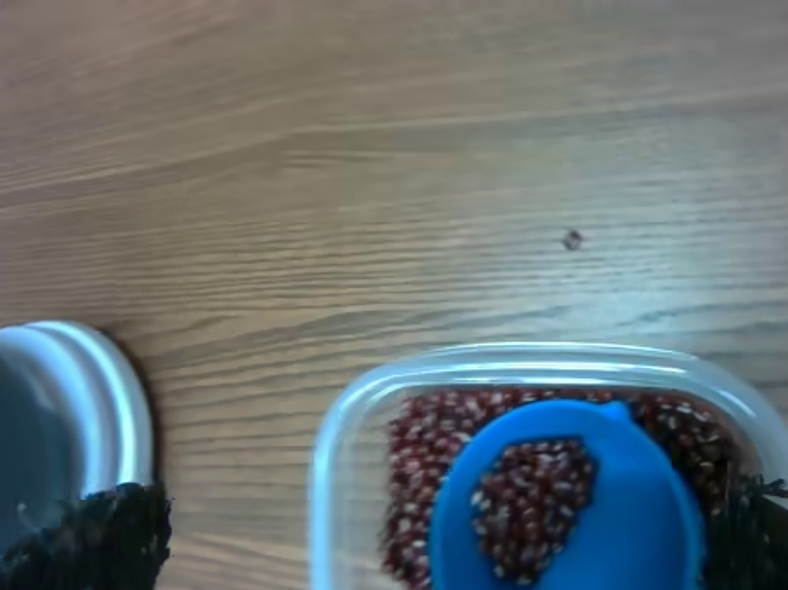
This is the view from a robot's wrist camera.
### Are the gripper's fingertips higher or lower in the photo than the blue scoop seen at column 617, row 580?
The gripper's fingertips are higher in the photo.

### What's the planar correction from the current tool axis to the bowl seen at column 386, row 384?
It's 2 cm to the left and 4 cm down.

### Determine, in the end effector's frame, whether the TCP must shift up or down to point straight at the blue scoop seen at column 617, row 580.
It's down in the gripper's frame.

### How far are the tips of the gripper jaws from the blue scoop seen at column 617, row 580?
The gap is 14 cm.

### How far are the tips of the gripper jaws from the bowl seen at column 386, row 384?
The gap is 11 cm.

